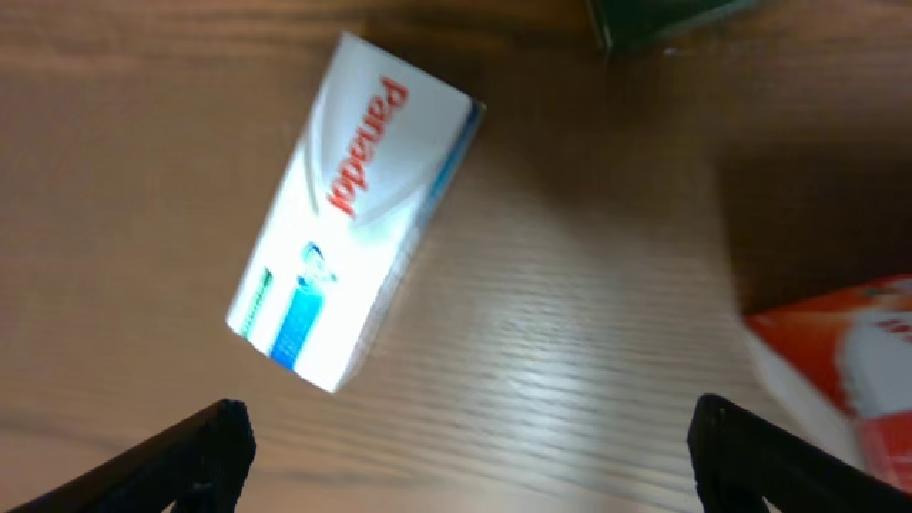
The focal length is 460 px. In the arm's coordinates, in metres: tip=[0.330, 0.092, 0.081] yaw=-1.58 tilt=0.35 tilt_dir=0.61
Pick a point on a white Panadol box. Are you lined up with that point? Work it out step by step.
White Panadol box: at (391, 127)
Going straight down, the gripper lands at: (506, 305)
Gap right in the picture: about -0.038 m
Gap up in the picture: about 0.066 m
Picture right, in the arm's axes = (cos(yaw), sin(yaw)) = (cos(-1.58), sin(-1.58)) = (-0.009, -1.000)
Picture up, in the arm's axes = (-sin(yaw), cos(yaw)) = (1.000, -0.009)
Move = gap right * picture right + gap up * picture up = -0.038 * (-0.009, -1.000) + 0.066 * (1.000, -0.009) = (0.066, 0.037) m
New position = tip + move = (0.330, 0.092) + (0.066, 0.037) = (0.396, 0.129) m
Length of the move = sqrt(0.066^2 + 0.037^2) = 0.076 m
Lined up (within 0.02 m)? 0.076 >= 0.02, so no
